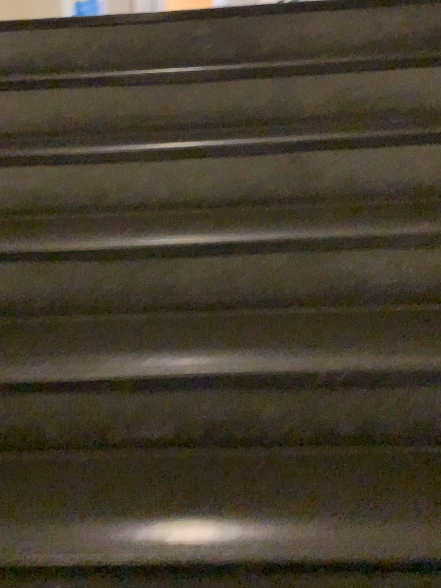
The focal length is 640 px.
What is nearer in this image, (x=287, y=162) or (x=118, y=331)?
(x=118, y=331)

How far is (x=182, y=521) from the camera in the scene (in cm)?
105

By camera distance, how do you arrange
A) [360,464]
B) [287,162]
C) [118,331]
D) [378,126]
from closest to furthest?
[360,464], [118,331], [287,162], [378,126]

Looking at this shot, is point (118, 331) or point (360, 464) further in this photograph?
point (118, 331)

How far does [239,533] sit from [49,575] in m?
0.31

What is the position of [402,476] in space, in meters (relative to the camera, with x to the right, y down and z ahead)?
(0.31, 0.31, 1.14)

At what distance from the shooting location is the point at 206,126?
5.94 ft

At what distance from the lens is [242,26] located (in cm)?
196

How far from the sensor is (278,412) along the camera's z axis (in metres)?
1.21

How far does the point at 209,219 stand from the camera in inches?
59.6

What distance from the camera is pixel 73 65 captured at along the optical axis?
6.55 feet

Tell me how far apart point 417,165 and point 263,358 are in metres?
0.69

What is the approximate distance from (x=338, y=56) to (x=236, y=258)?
2.79ft

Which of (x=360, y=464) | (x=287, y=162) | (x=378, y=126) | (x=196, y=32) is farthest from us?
(x=196, y=32)

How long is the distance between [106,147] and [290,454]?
35.1 inches

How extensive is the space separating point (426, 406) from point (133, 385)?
1.78 ft

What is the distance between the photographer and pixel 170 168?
1.60 metres

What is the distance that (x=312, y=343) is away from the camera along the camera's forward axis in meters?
1.26

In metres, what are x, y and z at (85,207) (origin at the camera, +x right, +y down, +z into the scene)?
(-0.35, -0.22, 1.64)

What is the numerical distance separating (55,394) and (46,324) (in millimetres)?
228

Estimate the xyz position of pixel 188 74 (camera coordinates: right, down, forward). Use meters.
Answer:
(-0.09, -0.62, 1.78)

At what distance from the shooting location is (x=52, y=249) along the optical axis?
4.60ft

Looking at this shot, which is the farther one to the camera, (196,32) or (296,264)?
(196,32)
